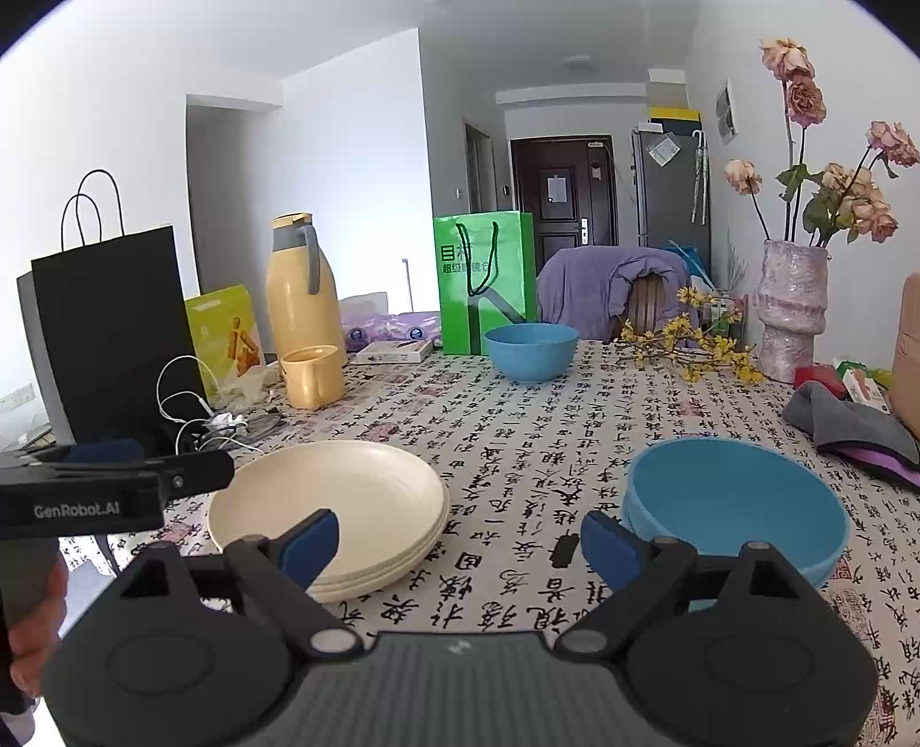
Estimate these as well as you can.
Hey, which is nearer the camera, the vase or the grey cloth at pixel 582,286?
The vase
What's the yellow mug's width?
91 millimeters
please estimate depth for the yellow mug
606 millimeters
